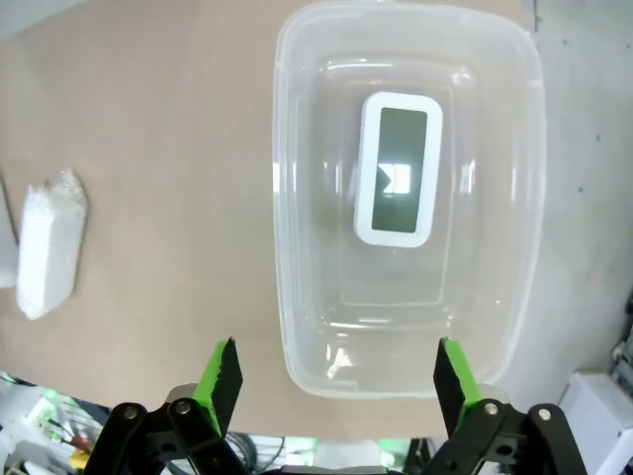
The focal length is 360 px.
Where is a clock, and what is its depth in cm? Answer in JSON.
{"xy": [398, 168], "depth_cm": 30.0}
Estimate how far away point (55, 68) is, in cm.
33.3
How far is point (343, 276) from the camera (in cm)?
38.3
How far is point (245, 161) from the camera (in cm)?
35.6
